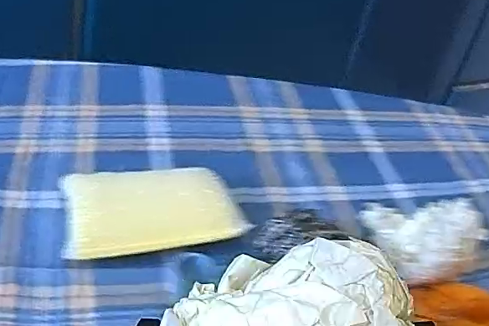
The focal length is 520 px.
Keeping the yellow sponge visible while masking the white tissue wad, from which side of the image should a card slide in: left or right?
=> right
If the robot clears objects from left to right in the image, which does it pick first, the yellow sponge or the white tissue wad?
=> the yellow sponge
